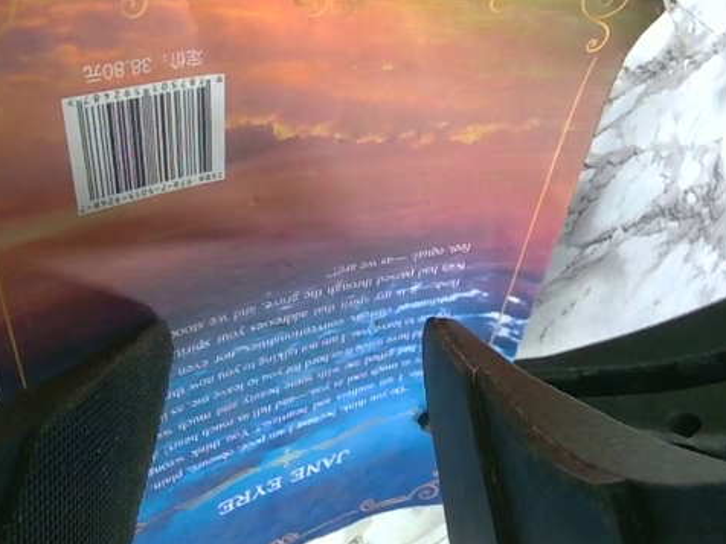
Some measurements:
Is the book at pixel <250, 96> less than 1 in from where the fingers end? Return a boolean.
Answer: False
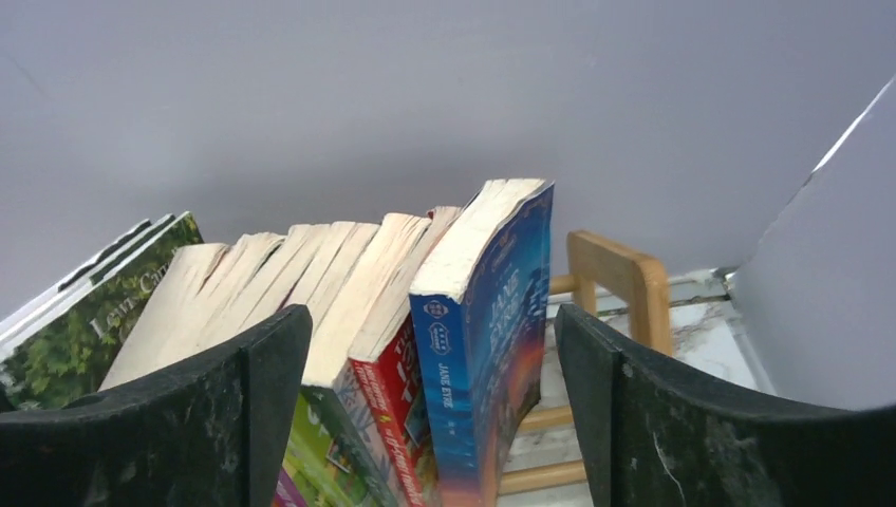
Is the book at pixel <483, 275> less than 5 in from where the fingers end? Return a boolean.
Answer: True
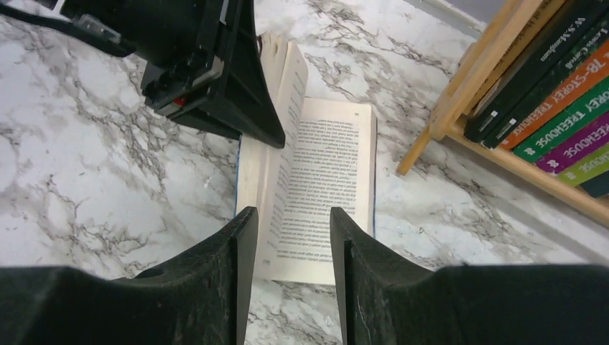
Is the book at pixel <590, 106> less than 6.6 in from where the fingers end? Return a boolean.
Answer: False
